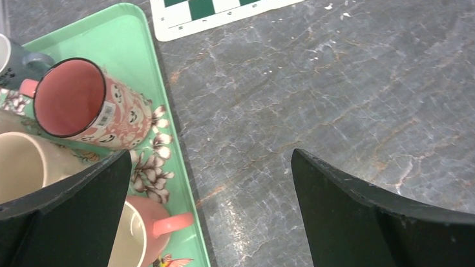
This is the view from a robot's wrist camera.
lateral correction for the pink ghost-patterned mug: Left.
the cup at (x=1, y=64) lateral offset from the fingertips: Left 28.0 cm.
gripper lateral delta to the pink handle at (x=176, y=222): Left 3.4 cm.
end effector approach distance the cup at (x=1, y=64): 21.4 cm.
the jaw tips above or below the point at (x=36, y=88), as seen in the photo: Below.
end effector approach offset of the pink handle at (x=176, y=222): 1.4 cm.
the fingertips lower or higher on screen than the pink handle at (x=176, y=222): Higher.
